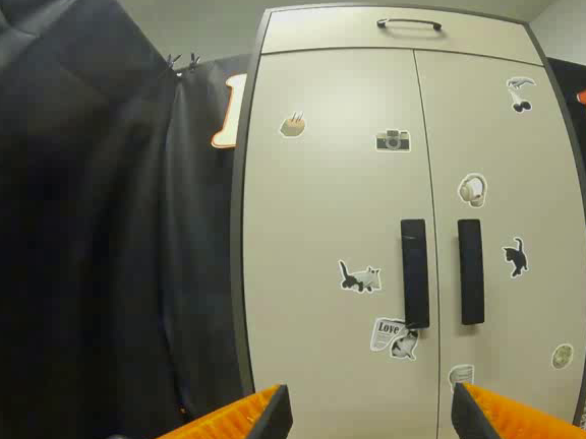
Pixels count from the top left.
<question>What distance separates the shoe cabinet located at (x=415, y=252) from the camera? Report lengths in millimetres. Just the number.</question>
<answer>340</answer>
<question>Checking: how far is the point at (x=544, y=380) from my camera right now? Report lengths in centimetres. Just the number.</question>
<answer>30.7</answer>
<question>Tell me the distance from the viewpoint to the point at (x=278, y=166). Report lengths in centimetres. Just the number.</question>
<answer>42.1</answer>
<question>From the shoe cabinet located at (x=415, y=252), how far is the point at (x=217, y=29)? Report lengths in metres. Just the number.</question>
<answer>1.235</answer>
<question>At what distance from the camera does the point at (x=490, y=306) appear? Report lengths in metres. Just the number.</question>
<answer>0.345</answer>
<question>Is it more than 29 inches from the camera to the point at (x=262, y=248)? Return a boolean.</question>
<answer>false</answer>
